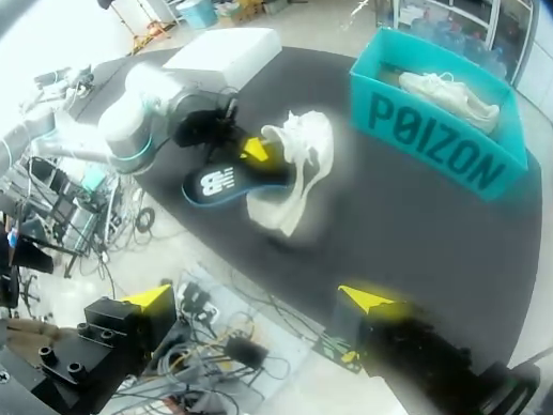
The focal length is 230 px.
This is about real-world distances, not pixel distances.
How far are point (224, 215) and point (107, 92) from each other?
4.487 ft

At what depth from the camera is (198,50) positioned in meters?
0.645

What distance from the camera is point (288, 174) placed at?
365 mm

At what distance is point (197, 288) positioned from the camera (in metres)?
1.071

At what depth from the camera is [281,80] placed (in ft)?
1.994

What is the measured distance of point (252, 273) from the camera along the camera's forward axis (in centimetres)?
42.3

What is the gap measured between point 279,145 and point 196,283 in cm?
98.5

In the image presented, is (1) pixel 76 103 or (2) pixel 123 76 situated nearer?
(2) pixel 123 76

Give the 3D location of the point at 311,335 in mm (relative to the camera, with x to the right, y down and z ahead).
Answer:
(182, 618, 966)

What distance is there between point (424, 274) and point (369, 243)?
13.0cm

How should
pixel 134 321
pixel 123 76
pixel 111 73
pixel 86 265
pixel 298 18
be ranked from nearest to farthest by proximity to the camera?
pixel 134 321 < pixel 123 76 < pixel 111 73 < pixel 86 265 < pixel 298 18

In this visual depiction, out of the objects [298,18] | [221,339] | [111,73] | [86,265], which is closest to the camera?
[221,339]

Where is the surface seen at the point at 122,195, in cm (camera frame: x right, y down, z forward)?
(-135.4, -11.1, 166.4)

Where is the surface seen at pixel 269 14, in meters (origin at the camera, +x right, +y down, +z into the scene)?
(-0.035, -2.866, 2.449)

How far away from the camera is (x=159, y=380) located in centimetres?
69.0

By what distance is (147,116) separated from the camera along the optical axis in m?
0.356

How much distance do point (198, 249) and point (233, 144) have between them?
107.9 centimetres

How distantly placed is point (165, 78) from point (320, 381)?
4.328 feet

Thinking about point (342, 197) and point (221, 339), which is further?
point (221, 339)

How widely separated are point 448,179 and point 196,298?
1157 millimetres

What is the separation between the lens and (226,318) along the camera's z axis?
1.003m

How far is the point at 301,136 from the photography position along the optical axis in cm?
41.5

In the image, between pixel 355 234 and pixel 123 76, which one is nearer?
pixel 355 234
